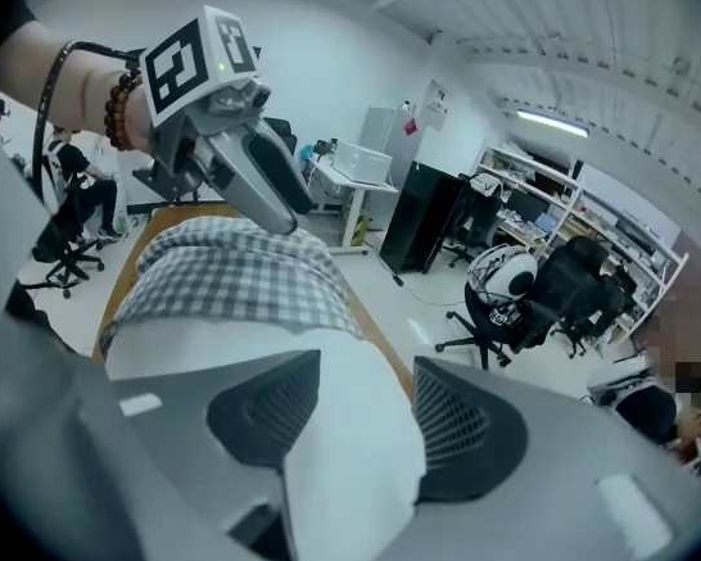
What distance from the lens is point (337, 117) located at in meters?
1.695

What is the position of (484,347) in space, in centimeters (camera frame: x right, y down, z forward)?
(93.0, 50.0, 119.0)

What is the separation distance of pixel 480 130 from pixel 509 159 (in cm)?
87.0

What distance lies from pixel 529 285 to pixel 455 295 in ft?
2.924

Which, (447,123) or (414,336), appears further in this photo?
(447,123)

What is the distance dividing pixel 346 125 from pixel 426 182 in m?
1.233

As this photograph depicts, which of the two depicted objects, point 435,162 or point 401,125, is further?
point 435,162

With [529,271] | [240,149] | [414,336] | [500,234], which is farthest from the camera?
[500,234]

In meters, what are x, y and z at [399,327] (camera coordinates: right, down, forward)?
(0.348, 0.345, 1.375)

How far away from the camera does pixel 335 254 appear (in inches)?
74.15

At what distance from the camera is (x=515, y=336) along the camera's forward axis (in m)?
0.897

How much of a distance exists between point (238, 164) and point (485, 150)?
4133mm

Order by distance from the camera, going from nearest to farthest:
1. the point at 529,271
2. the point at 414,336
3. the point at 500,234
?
the point at 529,271 < the point at 414,336 < the point at 500,234

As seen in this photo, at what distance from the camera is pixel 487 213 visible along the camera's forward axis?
1736 millimetres

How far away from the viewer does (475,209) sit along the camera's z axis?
183.5 cm

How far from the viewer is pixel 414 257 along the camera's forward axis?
177.9 centimetres

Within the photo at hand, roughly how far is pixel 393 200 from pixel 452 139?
56.90 inches

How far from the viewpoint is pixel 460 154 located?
2.451m

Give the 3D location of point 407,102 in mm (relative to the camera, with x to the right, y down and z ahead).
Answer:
(540, -1798, 1459)

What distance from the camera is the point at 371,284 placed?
1.677m

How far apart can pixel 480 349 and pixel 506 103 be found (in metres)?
3.936

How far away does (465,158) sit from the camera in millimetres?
2544

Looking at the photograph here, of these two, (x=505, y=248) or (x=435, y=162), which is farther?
(x=435, y=162)
